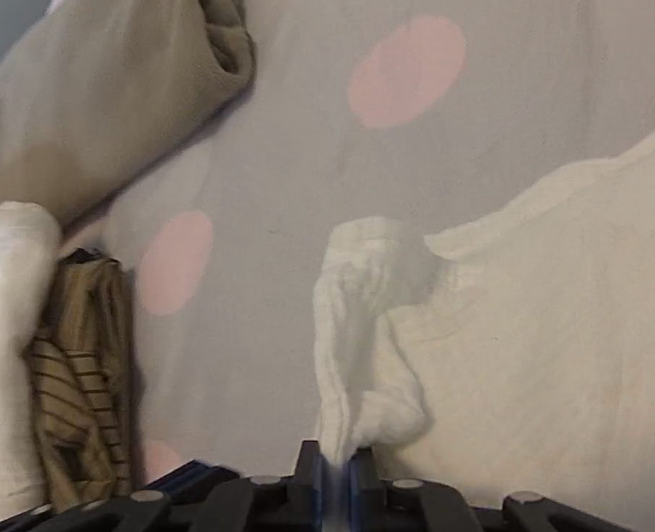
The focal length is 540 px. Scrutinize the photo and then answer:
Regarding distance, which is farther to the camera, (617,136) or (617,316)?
(617,136)

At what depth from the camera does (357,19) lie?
1.038 feet

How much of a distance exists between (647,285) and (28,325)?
1.130ft

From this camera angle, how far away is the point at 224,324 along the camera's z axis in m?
0.312

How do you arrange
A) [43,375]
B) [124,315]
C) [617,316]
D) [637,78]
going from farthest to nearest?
[124,315] → [43,375] → [637,78] → [617,316]

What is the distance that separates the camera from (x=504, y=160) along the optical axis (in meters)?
0.236

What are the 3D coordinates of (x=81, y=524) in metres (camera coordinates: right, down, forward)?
(-0.040, 0.040, 0.074)

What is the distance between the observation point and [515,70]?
0.244 meters

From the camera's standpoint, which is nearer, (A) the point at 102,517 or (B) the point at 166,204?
(A) the point at 102,517

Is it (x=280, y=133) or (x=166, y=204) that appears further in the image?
(x=166, y=204)

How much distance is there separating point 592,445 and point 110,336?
0.296 m

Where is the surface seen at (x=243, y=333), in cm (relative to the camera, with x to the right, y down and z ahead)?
(-4.7, 3.7, 30.0)

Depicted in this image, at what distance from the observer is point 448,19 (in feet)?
0.903

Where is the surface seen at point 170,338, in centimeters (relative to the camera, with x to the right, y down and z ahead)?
(-10.1, 4.5, 33.8)

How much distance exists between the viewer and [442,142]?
0.257 meters

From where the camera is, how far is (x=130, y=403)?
13.69 inches

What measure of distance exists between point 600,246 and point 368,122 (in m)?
0.157

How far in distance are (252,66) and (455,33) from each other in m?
0.151

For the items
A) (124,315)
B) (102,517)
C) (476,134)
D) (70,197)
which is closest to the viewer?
(102,517)

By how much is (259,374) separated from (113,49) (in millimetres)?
274

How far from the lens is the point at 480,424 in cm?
16.2

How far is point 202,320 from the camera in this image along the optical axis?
0.324 m

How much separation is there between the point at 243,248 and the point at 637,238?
0.716ft
